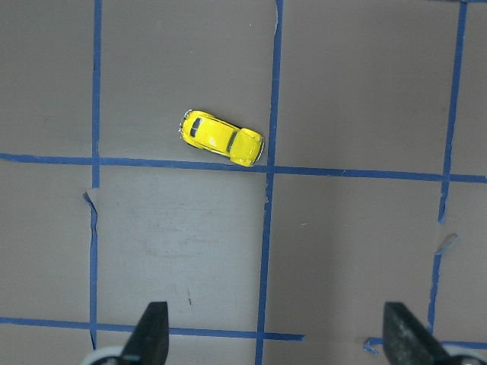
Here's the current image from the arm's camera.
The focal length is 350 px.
<question>Does the car surpass 10 cm in width?
A: No B: Yes</question>
<answer>A</answer>
<question>Distance of the car from the lens?
A: 21 cm B: 14 cm C: 31 cm D: 45 cm</question>
<answer>D</answer>
<question>Can you estimate how long the car is?
A: 21 cm B: 39 cm C: 6 cm D: 12 cm</question>
<answer>D</answer>
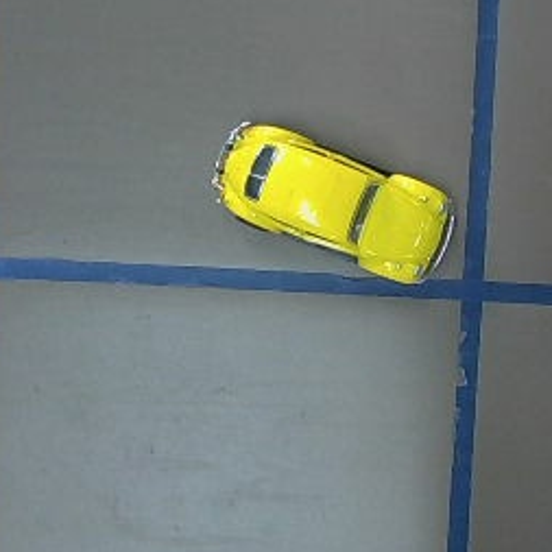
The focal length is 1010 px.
<question>Distance of the car from the lens?
A: 94 cm B: 45 cm C: 22 cm</question>
<answer>B</answer>
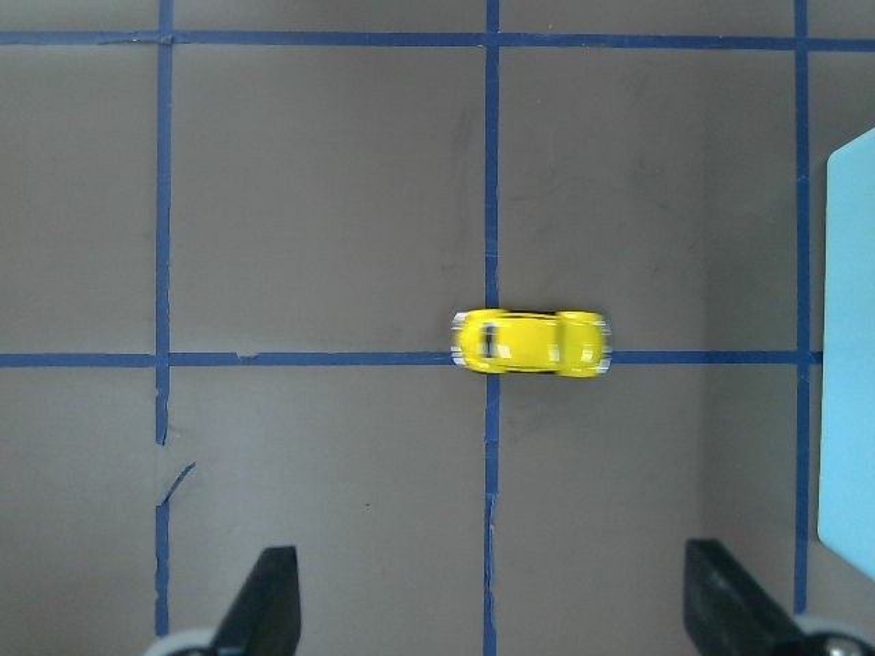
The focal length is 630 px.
<question>Distance of the car from the lens?
A: 88 cm B: 44 cm C: 23 cm D: 173 cm</question>
<answer>B</answer>
